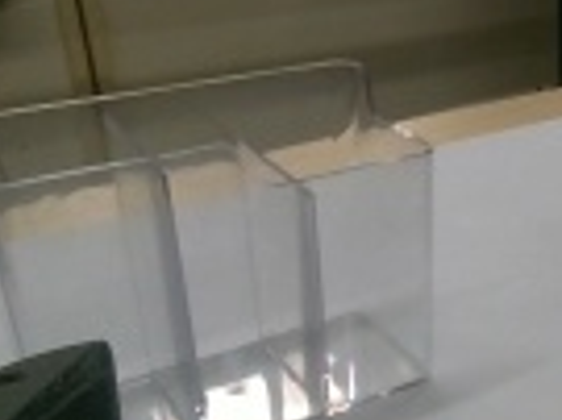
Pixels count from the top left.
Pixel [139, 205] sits 24.5 cm from the camera.
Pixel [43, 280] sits 24.5 cm from the camera.
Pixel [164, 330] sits 26.2 cm from the camera.
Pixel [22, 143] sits 28.5 cm from the camera.
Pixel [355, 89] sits 31.7 cm from the camera.
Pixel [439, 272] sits 38.5 cm from the camera.
